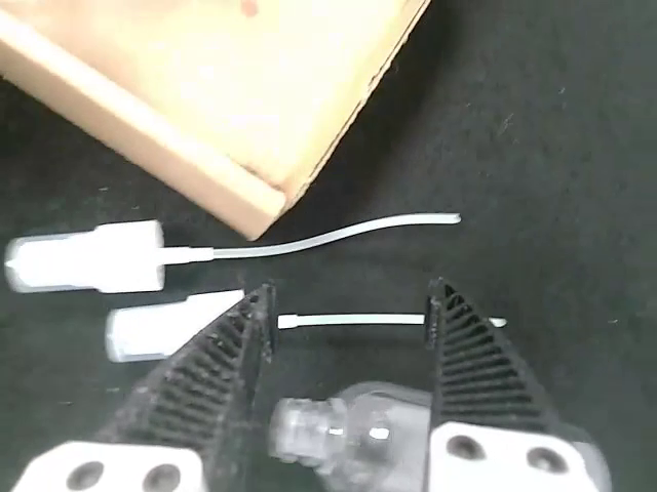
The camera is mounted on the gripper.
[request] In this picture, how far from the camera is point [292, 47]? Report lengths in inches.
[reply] 7.4 inches
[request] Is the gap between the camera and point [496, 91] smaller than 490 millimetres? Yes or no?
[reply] Yes
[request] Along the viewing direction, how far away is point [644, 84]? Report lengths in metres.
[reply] 0.235 metres
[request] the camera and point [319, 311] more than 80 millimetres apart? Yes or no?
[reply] Yes
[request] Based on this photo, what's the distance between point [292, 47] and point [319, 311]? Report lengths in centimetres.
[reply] 10.6 centimetres
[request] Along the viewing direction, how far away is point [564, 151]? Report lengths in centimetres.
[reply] 21.7 centimetres
